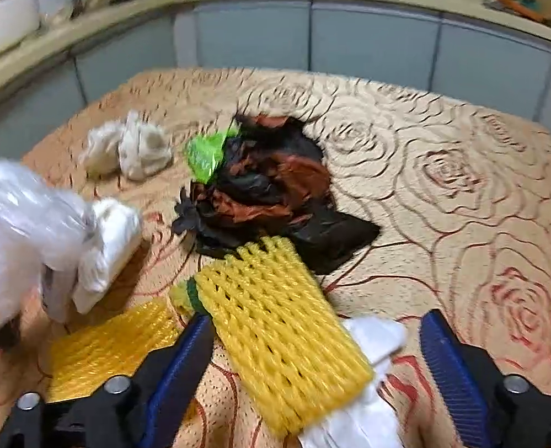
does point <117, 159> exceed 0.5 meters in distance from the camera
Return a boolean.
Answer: false
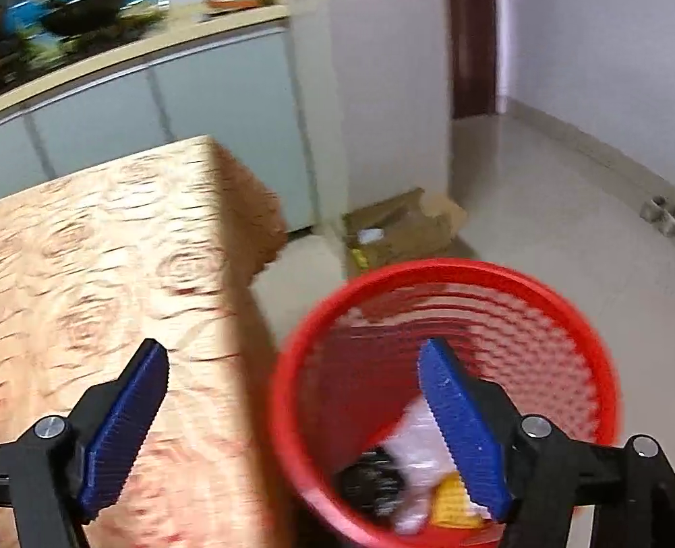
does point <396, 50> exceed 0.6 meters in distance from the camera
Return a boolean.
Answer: true
